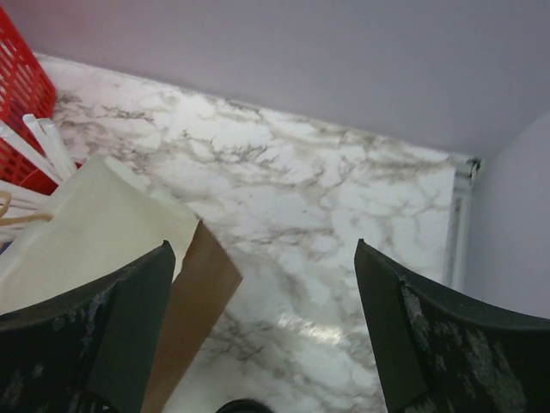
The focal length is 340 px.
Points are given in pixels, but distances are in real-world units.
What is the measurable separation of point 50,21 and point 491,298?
0.81 metres

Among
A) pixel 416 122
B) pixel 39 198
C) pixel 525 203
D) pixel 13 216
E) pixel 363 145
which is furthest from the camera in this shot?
pixel 363 145

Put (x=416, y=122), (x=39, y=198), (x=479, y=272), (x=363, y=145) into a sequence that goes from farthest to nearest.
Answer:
1. (x=363, y=145)
2. (x=416, y=122)
3. (x=479, y=272)
4. (x=39, y=198)

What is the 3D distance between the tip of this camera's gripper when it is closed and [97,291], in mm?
71

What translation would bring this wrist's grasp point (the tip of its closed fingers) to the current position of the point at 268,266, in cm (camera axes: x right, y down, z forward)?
(-0.7, 6.7, 35.4)

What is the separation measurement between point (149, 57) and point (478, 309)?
63.0 centimetres

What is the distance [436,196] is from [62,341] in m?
0.56

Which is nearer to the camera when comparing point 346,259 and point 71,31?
point 346,259

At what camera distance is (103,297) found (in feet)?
0.30

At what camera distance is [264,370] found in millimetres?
454

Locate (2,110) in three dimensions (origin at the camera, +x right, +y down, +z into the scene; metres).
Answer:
(-0.379, -0.134, 0.459)

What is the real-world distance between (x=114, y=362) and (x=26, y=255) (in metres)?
0.22

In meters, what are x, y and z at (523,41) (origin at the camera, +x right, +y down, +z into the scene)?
(0.269, -0.182, 0.365)

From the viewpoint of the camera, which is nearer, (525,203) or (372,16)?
(372,16)

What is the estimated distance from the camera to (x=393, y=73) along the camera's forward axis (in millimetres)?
456

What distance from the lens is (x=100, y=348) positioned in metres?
0.09

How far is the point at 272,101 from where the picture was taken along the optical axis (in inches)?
23.09

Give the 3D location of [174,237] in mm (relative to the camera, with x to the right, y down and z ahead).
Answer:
(-77, 22, 253)

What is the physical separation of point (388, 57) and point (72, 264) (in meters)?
0.42

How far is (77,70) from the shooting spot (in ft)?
2.09

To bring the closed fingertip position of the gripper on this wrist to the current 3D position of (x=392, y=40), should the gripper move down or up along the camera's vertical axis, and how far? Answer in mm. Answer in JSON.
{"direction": "up", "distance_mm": 225}

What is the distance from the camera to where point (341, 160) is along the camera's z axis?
22.20 inches

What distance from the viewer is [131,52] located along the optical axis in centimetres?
57.7

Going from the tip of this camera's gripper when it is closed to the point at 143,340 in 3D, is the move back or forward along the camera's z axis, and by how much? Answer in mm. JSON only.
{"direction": "back", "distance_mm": 34}

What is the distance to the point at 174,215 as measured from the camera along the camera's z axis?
10.12 inches

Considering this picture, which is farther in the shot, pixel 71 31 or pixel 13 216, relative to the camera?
pixel 71 31

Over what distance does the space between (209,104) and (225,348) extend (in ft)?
1.34
